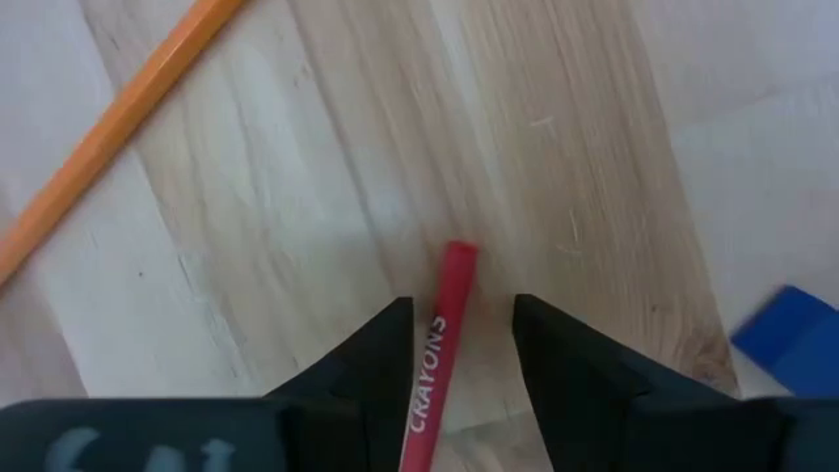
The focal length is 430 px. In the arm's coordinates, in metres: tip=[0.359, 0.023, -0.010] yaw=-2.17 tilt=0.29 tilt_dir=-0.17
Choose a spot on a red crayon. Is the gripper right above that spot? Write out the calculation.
Red crayon: pixel (437, 342)
Spot straight below the gripper: (463, 314)
Gap right in the picture ≈ -0.007 m
Gap up in the picture ≈ -0.006 m
Picture right, in the arm's axes = (cos(yaw), sin(yaw)) = (cos(-2.17), sin(-2.17)) = (-0.564, -0.826)
Picture up, in the arm's axes = (-sin(yaw), cos(yaw)) = (0.826, -0.564)
Move = gap right * picture right + gap up * picture up = -0.007 * (-0.564, -0.826) + (-0.006) * (0.826, -0.564) = (-0.001, 0.009) m
Goal = tip + move = (0.359, 0.023) + (-0.001, 0.009) = (0.358, 0.032) m
Length of the move = sqrt((-0.001)^2 + 0.009^2) = 0.009 m
Lined up (within 0.02 m)? 0.009 < 0.02, so yes
